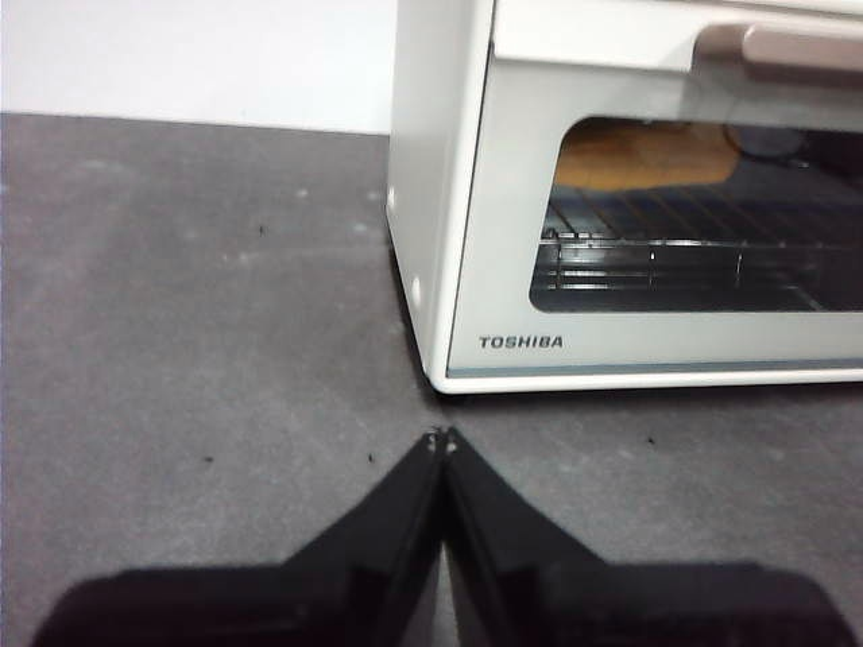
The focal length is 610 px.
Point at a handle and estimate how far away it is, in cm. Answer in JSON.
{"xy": [769, 53], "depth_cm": 19.7}
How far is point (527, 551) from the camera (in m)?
0.081
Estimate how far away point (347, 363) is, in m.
0.342
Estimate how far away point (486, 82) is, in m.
0.215
